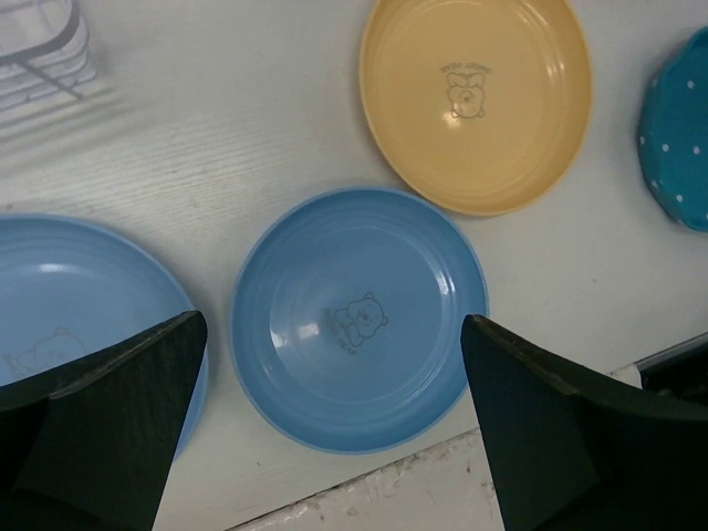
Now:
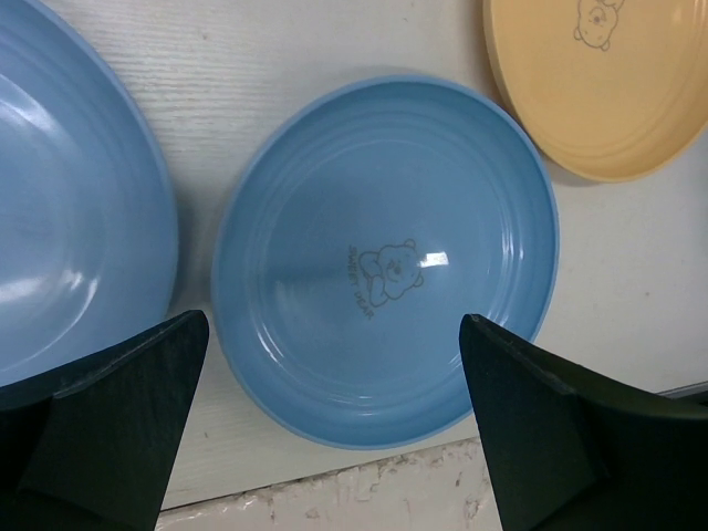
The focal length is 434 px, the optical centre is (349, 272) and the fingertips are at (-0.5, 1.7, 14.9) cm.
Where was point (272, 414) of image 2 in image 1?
[297, 439]
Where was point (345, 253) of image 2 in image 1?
[323, 314]
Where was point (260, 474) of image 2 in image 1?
[305, 486]
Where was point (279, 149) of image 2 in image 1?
[256, 261]
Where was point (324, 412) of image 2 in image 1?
[336, 430]
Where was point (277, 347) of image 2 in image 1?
[291, 390]
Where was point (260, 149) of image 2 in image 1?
[245, 262]
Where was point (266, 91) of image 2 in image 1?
[240, 225]
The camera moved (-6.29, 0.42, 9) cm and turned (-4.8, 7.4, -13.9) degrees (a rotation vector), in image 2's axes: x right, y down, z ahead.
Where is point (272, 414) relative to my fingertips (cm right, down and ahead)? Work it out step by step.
Same point in image 1: (297, 439)
Lens distortion: small
Without the rotation = (297, 439) rotated by (4.8, -7.4, 13.9) degrees = (207, 379)
Parallax in x = 207 − 272 = -65 px
Pixels from centre = 207 − 349 = -142 px
Depth = (focal length × move right − pixels from centre × move ahead) ÷ parallax = (434 × (-6.29) − (-142) × 9) ÷ (-65) = (-2729.86 − (-1278)) ÷ (-65) = -1451.86 ÷ (-65) = 22.3 cm
Right of the camera = (x − centre x) × depth ÷ focal length = (272 − 349) × 22.3 ÷ 434 = -4.0 cm
Down from the camera = (y − centre y) × depth ÷ focal length = (414 − 272) × 22.3 ÷ 434 = 7.3 cm
From the fingertips = (right, down, depth) − fingertips = (-4.0, 7.3, 22.3) − (-0.5, 1.7, 14.9) = (-3.5, 5.6, 7.4) cm
Would closing now pinch that exact spot? no
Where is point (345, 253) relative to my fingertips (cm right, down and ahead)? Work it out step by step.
Same point in image 1: (323, 314)
Lens distortion: small
Without the rotation = (323, 314) rotated by (4.8, -7.4, 13.9) degrees = (262, 264)
Parallax in x = 262 − 345 = -83 px
Pixels from centre = 262 − 349 = -87 px
Depth = (focal length × move right − pixels from centre × move ahead) ÷ parallax = (434 × (-6.29) − (-87) × 9) ÷ (-83) = (-2729.86 − (-783)) ÷ (-83) = -1946.86 ÷ (-83) = 23.5 cm
Right of the camera = (x − centre x) × depth ÷ focal length = (345 − 349) × 23.5 ÷ 434 = -0.2 cm
Down from the camera = (y − centre y) × depth ÷ focal length = (253 − 272) × 23.5 ÷ 434 = -1.0 cm
From the fingertips = (right, down, depth) − fingertips = (-0.2, -1.0, 23.5) − (-0.5, 1.7, 14.9) = (0.3, -2.7, 8.6) cm
Would closing now pinch that exact spot? no
